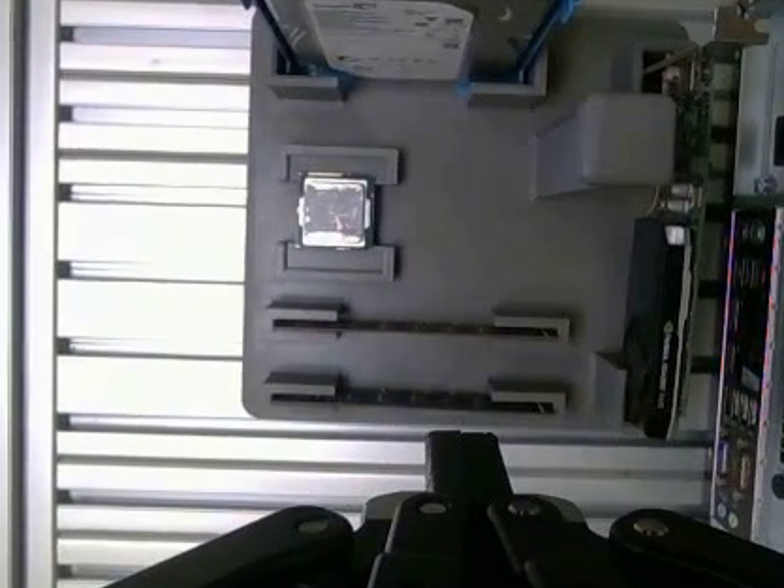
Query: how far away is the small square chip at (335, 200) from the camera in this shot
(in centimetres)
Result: I'd say 35.5 centimetres.
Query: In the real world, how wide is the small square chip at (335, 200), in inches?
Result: Around 1.4 inches, I'd say.
